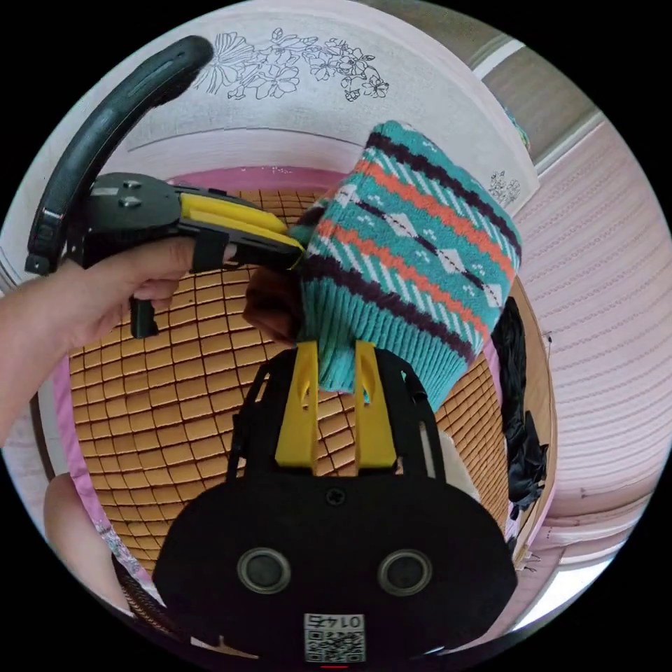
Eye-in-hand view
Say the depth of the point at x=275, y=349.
0.242 m.
